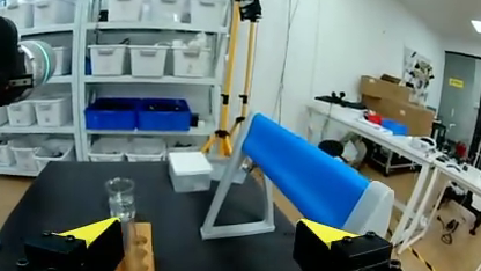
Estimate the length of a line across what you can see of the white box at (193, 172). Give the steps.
Real size ~ 11.3 cm
Edge pixels: (169, 172), (211, 172)
Size in pixels = 211 - 169 = 42 px
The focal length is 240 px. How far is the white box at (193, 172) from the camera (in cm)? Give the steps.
Distance from the camera = focal length * real size / size in pixels = 240 * 11.3 / 42 = 64.6 cm
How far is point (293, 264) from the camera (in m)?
0.408
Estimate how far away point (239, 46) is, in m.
2.371
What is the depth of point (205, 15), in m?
1.748
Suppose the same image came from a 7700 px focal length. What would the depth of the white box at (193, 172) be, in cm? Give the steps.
Distance from the camera = focal length * real size / size in pixels = 7700 * 11.3 / 42 = 2071.7 cm
